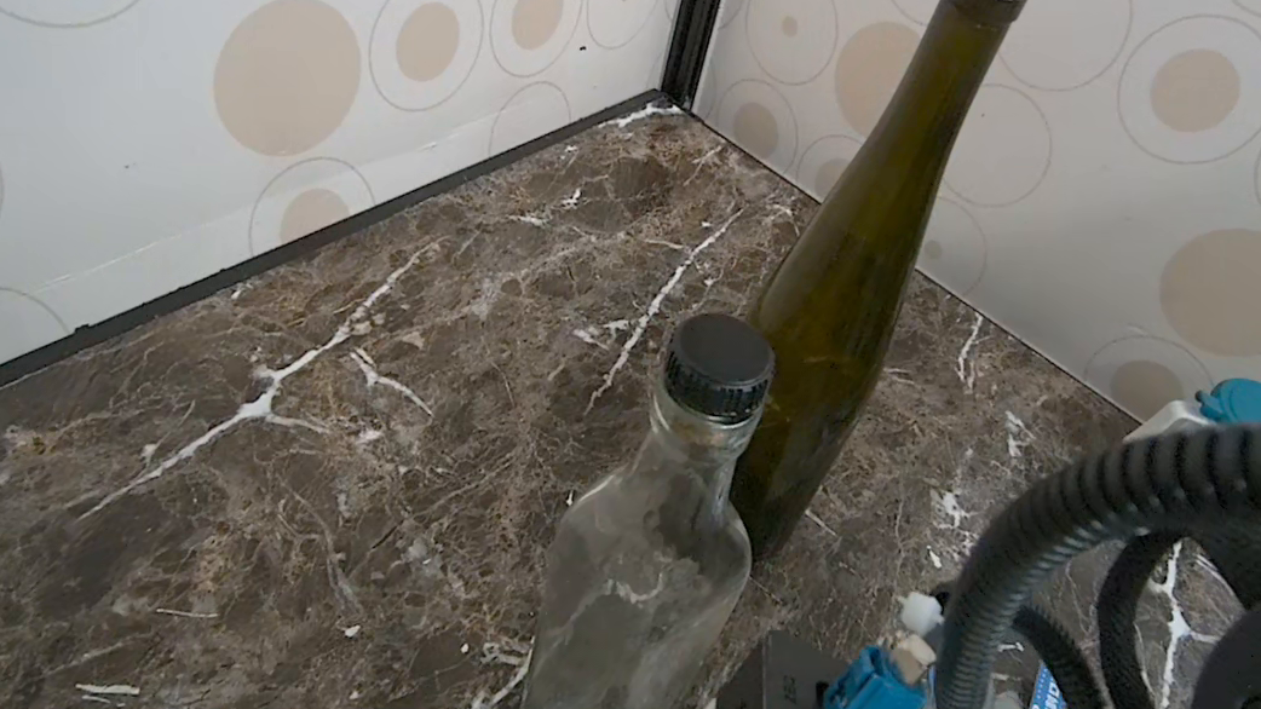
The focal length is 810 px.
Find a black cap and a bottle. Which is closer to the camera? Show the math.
Black cap: pixel (721, 357), depth ≈ 21.0 cm
Bottle: pixel (649, 558), depth ≈ 25.0 cm
Comparison: 21.0 < 25.0
Answer: black cap
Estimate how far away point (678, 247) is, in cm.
67.6
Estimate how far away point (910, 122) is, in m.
0.32
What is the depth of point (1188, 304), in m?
0.68
